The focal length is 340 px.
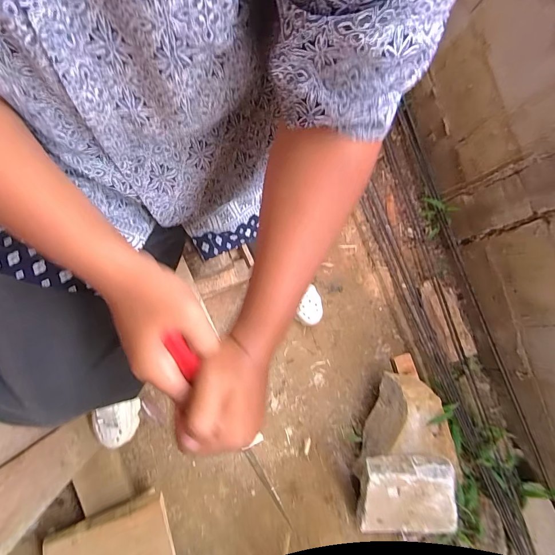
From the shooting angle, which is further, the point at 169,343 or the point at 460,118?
the point at 460,118

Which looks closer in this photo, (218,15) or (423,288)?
(218,15)

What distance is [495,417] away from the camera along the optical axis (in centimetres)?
130.1

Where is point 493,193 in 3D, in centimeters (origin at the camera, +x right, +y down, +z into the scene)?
(67.0, -26.0, 106.8)

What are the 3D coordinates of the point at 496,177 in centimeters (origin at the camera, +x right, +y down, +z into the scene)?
(65.7, -30.1, 103.2)

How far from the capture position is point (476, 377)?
131.0 cm

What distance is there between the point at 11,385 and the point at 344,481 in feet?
3.47

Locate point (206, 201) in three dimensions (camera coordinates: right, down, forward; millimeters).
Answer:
(-84, -90, 408)

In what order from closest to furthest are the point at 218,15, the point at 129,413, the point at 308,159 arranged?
the point at 218,15 < the point at 308,159 < the point at 129,413

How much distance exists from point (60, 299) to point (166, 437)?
90.2 cm

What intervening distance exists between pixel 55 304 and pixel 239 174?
243 millimetres

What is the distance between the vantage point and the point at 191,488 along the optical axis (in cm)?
107.8

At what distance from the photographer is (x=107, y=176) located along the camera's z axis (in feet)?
1.11

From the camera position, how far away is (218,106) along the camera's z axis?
31.1cm

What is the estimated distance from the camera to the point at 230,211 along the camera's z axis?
477 millimetres

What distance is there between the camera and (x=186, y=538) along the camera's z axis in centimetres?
103.7

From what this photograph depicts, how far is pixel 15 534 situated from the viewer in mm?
517

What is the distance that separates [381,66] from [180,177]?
0.23 metres

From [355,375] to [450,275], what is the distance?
53.2cm

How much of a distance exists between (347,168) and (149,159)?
204 mm

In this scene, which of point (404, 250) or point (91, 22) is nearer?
point (91, 22)

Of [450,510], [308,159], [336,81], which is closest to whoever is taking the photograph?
[336,81]

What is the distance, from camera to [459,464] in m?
1.18
